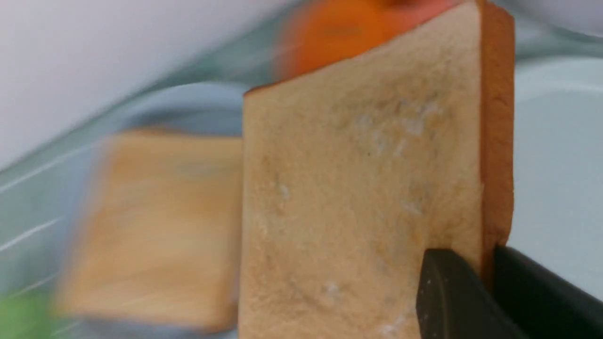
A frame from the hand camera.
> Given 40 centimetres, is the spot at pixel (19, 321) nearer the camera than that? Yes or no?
yes
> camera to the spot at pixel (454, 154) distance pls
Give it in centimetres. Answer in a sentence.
The estimated depth of the spot at pixel (454, 154) from the camera is 11.9 centimetres.
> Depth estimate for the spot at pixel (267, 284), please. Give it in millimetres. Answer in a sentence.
Looking through the camera, the spot at pixel (267, 284) is about 167 millimetres away.
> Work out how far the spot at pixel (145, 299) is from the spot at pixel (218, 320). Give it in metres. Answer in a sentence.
The Euclidean distance from the spot at pixel (145, 299) to the spot at pixel (218, 320) measures 0.049 metres.
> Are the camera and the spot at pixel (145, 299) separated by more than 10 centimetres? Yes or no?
yes
